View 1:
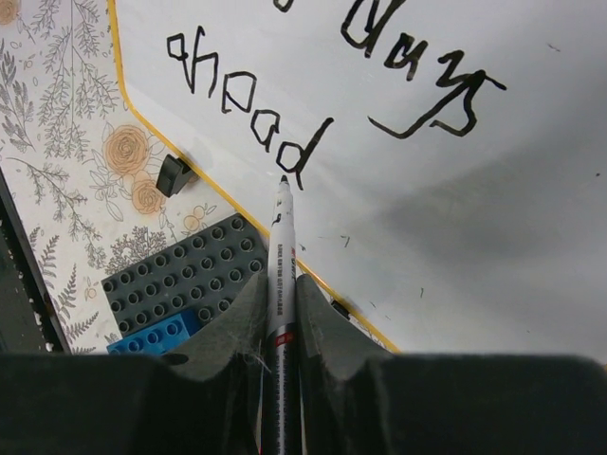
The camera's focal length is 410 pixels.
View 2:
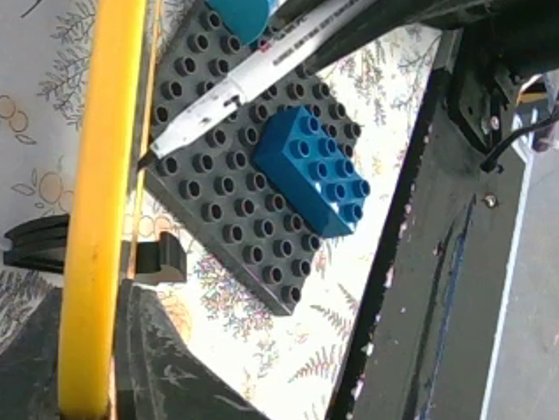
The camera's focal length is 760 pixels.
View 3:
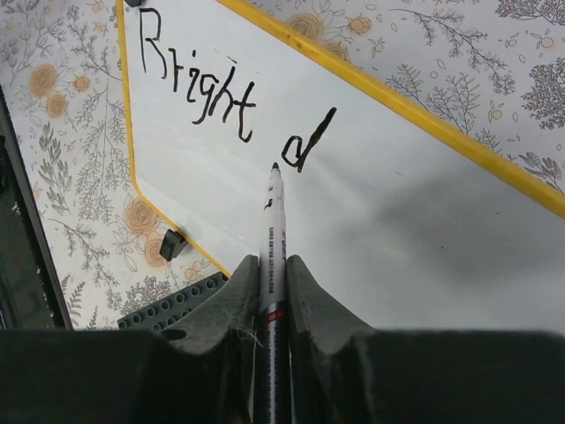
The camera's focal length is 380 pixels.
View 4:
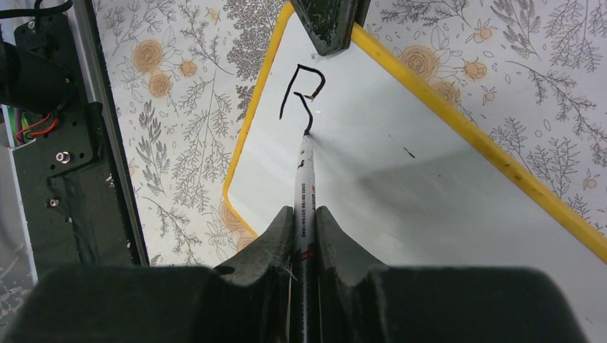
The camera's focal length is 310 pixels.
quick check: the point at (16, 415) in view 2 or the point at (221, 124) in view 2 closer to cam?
The point at (16, 415) in view 2.
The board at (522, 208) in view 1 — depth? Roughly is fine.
144 mm.
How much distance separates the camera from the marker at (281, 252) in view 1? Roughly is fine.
147 mm.
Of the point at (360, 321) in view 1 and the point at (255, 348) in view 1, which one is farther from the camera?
The point at (360, 321) in view 1.
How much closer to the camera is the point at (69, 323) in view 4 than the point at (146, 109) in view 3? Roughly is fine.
238 mm.
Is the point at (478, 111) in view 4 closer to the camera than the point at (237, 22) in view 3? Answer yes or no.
No.
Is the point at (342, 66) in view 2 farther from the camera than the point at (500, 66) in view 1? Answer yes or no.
Yes.
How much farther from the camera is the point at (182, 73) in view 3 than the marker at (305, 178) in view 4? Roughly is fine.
75 mm.
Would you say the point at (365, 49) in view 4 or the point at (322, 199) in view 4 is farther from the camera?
The point at (322, 199) in view 4.
